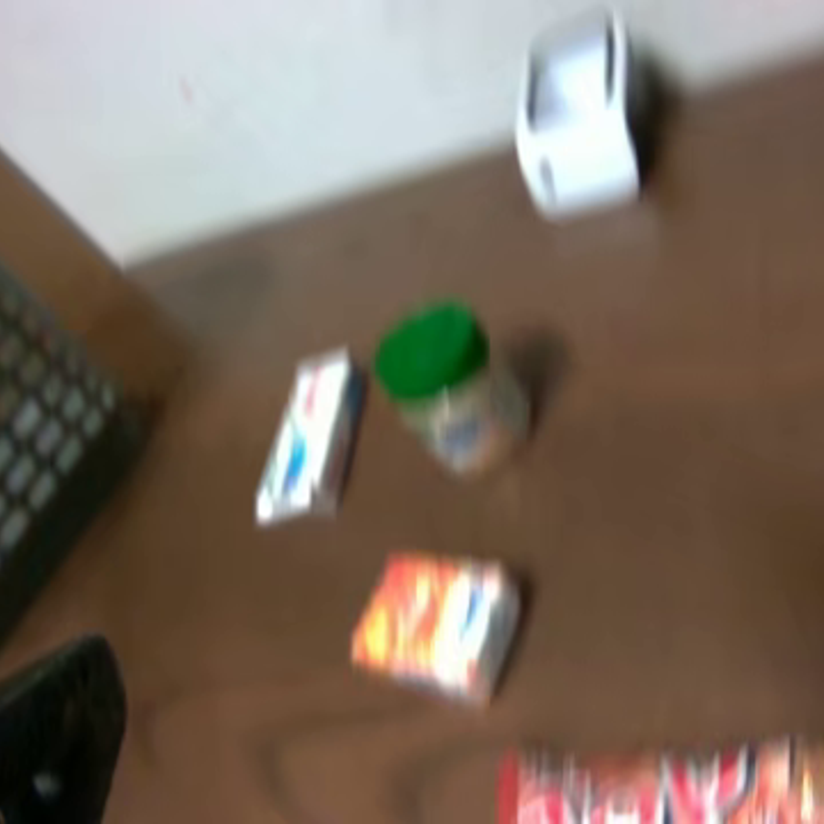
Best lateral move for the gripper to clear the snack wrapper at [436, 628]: right.
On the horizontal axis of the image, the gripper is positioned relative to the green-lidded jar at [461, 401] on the right.
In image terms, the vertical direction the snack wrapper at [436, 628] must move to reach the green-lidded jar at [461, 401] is up.
